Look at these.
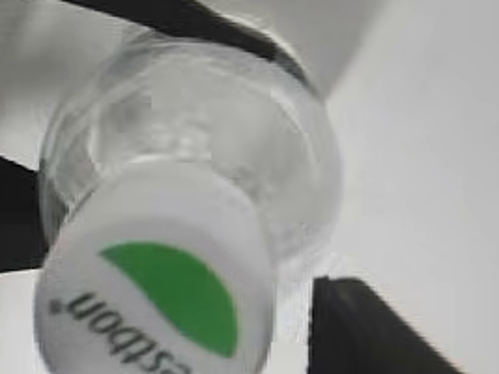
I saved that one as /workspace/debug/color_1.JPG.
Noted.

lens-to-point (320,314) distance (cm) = 11.1
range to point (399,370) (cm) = 9.5
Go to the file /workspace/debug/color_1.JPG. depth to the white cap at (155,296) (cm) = 10.8
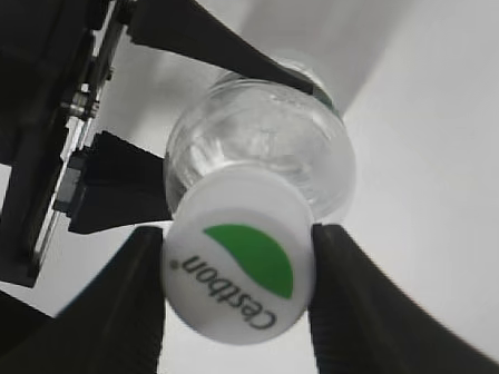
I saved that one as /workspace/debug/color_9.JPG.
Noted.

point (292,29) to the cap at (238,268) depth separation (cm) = 14.7
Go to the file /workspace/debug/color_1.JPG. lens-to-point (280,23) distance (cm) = 27.3
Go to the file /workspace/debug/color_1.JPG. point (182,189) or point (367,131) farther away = point (367,131)
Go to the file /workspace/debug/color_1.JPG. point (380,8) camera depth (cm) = 27.1
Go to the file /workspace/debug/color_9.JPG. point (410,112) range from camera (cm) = 26.1
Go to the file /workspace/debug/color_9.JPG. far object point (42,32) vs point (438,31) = point (438,31)
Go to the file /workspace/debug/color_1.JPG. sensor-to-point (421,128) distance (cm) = 28.0
